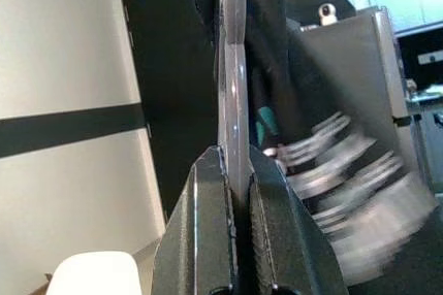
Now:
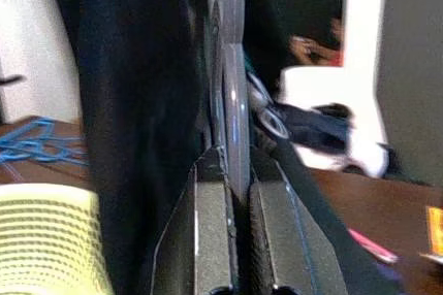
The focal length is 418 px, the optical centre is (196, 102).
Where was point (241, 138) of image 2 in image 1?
moved
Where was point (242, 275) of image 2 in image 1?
on the gripper
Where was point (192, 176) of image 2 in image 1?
on the gripper
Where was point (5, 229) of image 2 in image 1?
out of view
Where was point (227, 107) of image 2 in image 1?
moved
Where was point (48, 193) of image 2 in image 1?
out of view
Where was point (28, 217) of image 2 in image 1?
out of view
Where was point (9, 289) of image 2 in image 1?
out of view
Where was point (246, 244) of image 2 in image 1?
on the gripper
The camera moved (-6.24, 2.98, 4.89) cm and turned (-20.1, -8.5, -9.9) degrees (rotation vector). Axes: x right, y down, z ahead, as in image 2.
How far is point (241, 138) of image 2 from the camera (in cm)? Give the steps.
In image 1: it moved, so can't triangulate
Estimated depth ≈ 9.0 cm
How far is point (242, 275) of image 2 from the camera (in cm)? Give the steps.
In image 1: it moves with the camera, so can't triangulate
Estimated depth ≈ 7.9 cm
